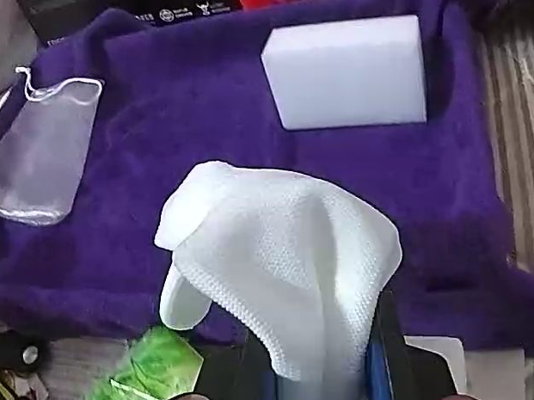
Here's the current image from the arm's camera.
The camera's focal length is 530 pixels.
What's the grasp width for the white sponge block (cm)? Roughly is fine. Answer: 6 cm.
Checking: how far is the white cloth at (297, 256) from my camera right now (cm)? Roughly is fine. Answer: 10 cm.
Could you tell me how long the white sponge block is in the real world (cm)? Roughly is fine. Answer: 8 cm.
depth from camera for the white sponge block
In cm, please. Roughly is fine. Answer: 26 cm.
